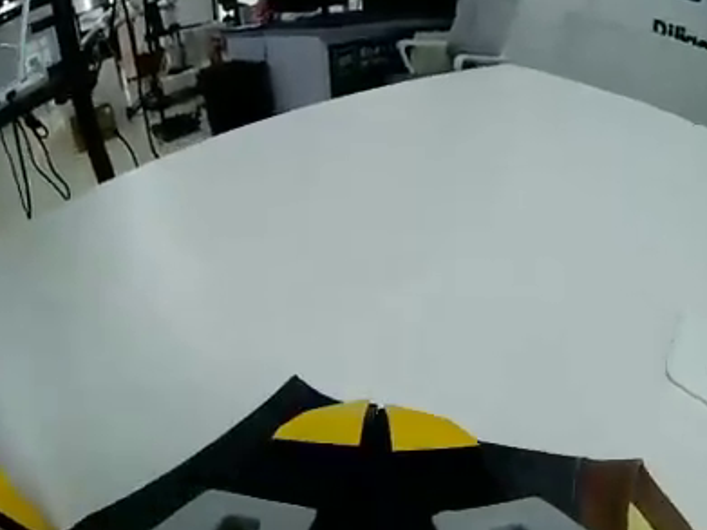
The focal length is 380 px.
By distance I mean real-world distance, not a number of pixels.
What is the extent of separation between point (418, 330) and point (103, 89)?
14.995ft

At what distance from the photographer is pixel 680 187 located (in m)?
0.268

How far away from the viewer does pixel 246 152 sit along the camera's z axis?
1.178ft

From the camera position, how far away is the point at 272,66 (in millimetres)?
1964

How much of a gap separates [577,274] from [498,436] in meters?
0.116

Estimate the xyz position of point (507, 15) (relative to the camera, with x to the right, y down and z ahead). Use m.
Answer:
(0.724, -1.168, 1.411)

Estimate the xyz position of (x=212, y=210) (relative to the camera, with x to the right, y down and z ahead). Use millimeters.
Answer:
(-108, -40, 275)

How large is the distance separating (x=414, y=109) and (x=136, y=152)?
9.564 feet

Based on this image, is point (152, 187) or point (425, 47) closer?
point (152, 187)

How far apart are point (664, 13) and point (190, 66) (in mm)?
4520

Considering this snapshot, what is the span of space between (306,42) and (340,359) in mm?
1923

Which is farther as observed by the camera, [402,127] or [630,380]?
[402,127]

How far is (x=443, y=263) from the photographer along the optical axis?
0.212 meters

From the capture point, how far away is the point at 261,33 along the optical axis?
1892 mm

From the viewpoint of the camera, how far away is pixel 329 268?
8.48 inches

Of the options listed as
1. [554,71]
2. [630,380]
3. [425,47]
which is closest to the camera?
[630,380]

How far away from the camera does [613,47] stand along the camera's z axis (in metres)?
0.566

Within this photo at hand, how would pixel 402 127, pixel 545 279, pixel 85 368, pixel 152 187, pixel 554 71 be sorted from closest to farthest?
pixel 85 368 → pixel 545 279 → pixel 152 187 → pixel 402 127 → pixel 554 71

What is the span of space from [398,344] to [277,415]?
0.209 ft

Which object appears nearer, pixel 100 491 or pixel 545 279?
pixel 100 491

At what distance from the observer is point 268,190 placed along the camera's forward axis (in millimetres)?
293

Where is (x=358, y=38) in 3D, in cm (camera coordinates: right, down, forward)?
(1.9, -113.9, 168.7)

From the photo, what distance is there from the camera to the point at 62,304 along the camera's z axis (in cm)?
19.8
